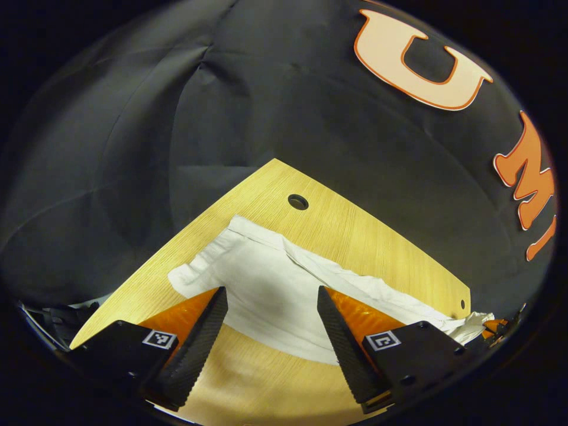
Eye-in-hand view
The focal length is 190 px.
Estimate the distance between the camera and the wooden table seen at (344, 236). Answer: It's 454 mm away.
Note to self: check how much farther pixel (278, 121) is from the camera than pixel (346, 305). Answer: Depth difference is 342 mm.
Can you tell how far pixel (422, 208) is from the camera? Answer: It's 431 mm away.
